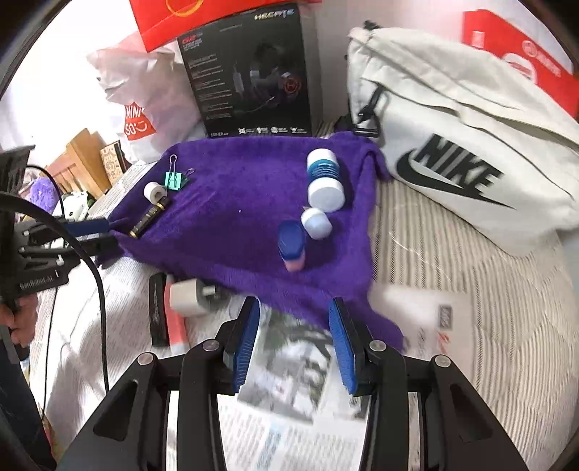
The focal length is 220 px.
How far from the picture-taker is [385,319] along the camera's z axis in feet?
0.448

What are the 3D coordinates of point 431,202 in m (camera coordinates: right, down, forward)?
(0.169, -0.056, 0.233)

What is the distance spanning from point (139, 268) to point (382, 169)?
321 mm

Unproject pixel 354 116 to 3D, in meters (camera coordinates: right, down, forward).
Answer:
(0.077, -0.170, 0.246)

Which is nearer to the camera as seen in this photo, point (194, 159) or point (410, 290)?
point (410, 290)

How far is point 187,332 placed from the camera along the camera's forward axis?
0.573 ft

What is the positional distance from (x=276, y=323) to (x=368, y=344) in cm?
10.7

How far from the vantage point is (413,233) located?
21.0cm

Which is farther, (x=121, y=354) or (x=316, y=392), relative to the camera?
(x=121, y=354)

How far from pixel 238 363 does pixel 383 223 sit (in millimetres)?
202

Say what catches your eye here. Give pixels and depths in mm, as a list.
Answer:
- printed newspaper sheets (290, 362): 154 mm
- purple towel (232, 203): 258 mm
- mint binder clip (173, 180): 294 mm

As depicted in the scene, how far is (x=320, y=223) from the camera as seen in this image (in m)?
0.199

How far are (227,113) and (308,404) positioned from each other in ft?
1.388

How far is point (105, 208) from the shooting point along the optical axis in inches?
12.84

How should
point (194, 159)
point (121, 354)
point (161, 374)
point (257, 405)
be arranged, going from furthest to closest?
point (194, 159) → point (121, 354) → point (257, 405) → point (161, 374)

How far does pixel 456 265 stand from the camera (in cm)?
18.1

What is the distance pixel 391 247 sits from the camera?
0.204 m

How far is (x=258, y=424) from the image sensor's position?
0.125m
